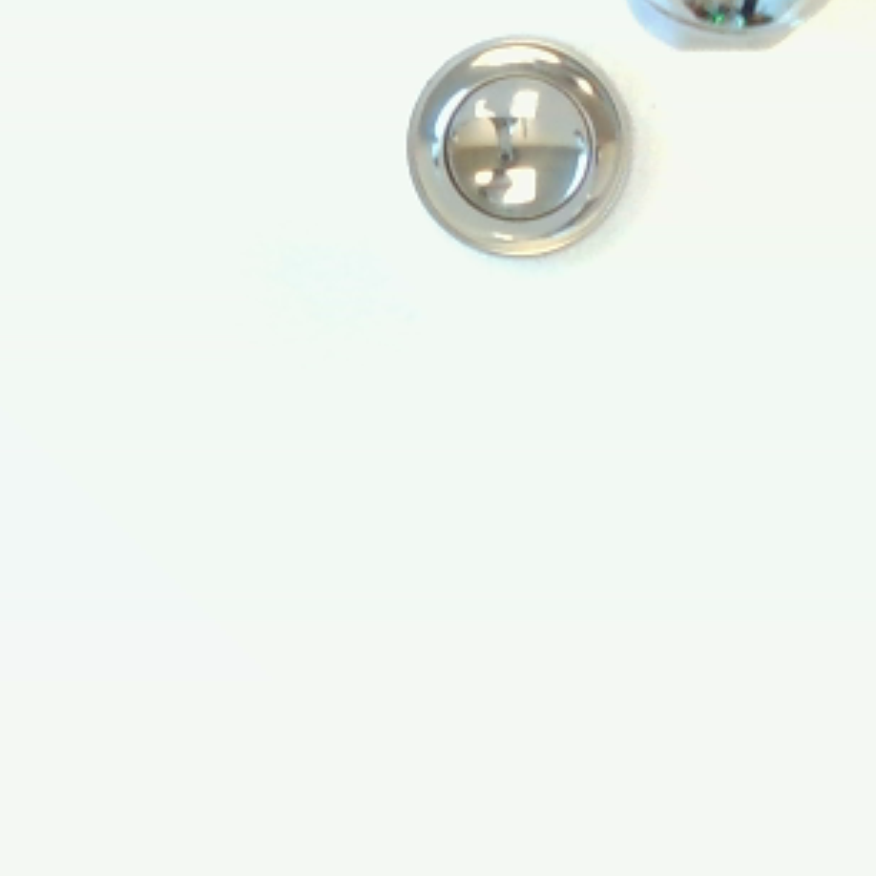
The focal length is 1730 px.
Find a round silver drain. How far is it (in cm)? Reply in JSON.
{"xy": [519, 133], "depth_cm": 40.7}
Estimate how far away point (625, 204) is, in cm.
41.1
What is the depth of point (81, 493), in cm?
42.1
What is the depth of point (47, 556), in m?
0.422
